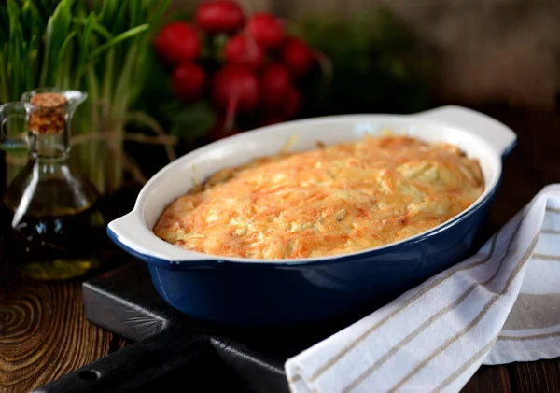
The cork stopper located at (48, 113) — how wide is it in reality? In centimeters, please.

2.6

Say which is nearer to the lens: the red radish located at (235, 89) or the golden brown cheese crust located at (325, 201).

golden brown cheese crust

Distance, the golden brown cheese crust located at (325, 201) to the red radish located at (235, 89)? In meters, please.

0.293

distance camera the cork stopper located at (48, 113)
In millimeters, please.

816

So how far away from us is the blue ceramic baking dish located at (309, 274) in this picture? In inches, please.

28.2

